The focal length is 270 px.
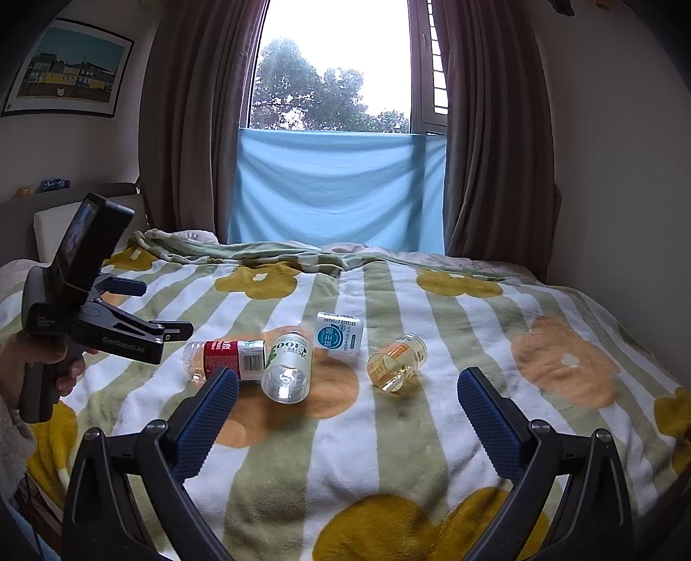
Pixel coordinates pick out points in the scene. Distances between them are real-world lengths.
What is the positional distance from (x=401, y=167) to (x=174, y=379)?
124.4 cm

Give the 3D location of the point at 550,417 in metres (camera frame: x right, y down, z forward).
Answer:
(0.298, 0.179, 0.268)

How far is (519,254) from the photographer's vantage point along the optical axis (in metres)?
1.082

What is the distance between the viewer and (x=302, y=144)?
114.4 cm

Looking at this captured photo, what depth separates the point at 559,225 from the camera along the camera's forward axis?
92.0 centimetres

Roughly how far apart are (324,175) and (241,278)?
0.736m

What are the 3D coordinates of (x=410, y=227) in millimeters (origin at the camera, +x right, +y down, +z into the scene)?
(324, -338, 1274)

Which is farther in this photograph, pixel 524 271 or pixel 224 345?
pixel 524 271

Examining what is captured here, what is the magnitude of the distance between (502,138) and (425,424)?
3.997ft

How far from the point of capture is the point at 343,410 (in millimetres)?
314

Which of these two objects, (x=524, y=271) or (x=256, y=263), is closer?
(x=256, y=263)

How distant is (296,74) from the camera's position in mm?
1023

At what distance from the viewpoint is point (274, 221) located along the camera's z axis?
1.274 meters

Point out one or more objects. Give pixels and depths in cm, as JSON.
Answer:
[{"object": "blue cloth", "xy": [337, 190], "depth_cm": 121.5}, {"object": "red-label cup", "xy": [225, 358], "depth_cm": 33.1}]

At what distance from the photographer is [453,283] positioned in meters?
0.665

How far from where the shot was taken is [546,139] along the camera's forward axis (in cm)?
82.0

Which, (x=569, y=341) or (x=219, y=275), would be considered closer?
(x=569, y=341)

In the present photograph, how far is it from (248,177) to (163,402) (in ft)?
3.941
